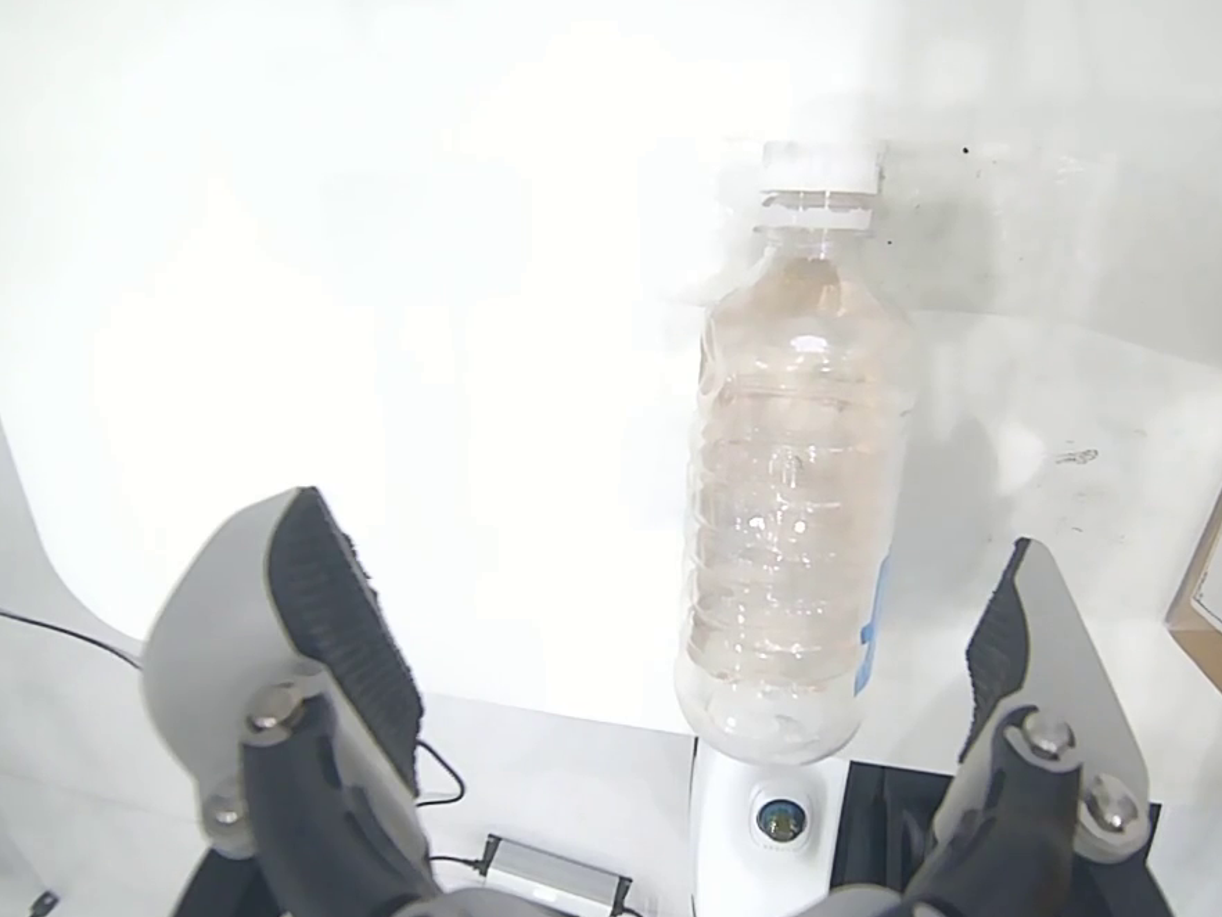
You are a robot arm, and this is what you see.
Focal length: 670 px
gripper aperture needed for the bottle? Report lengths in mm. A rough figure will do. Reply in plain English.
=> 61 millimeters or so.
how long is the bottle actually, not in the image
Report lengths in mm. A rough figure will do. Reply in plain English.
=> 172 millimeters end to end.
Give me the range from the camera to the bottle. Report lengths in mm. A rough figure will do. Reply in plain English.
=> Depth: 179 millimeters.
